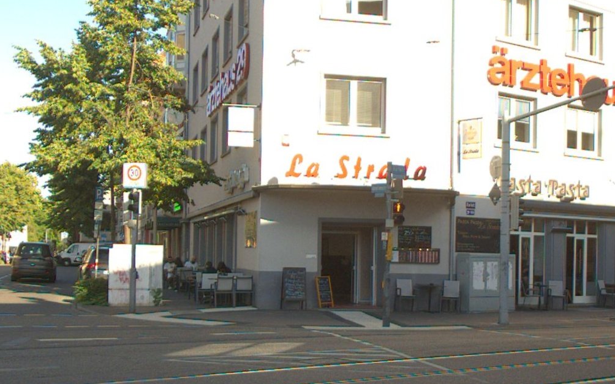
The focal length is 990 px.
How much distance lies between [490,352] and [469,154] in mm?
13353

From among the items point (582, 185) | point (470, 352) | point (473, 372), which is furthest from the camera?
point (582, 185)

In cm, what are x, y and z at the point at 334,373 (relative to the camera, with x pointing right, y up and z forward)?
(33, -217, 1227)

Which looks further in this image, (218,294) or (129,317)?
(218,294)

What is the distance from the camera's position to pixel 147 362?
1331cm

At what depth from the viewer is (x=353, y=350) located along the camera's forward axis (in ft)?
51.5

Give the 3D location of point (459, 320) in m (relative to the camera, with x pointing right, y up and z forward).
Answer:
(3.94, -3.17, 25.41)

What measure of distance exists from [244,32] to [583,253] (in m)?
13.1

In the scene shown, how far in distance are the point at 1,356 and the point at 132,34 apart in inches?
733

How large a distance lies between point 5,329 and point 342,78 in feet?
42.0

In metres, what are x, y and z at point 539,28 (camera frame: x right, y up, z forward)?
(7.32, 4.91, 31.23)

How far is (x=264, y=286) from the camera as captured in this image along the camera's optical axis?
2720 centimetres

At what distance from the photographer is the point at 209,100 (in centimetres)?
3828

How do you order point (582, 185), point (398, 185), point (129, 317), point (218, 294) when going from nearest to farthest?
point (398, 185), point (129, 317), point (218, 294), point (582, 185)

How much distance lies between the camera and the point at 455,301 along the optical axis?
28.6m

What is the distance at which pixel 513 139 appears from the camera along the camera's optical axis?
3067 cm

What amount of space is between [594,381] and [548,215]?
1940 centimetres

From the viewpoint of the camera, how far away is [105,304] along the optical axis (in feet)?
90.4

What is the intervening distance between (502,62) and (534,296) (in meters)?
6.84

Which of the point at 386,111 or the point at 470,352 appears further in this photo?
the point at 386,111

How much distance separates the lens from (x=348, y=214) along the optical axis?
91.2 feet

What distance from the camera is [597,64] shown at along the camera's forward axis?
108 ft

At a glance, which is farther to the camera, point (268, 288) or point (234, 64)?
point (234, 64)
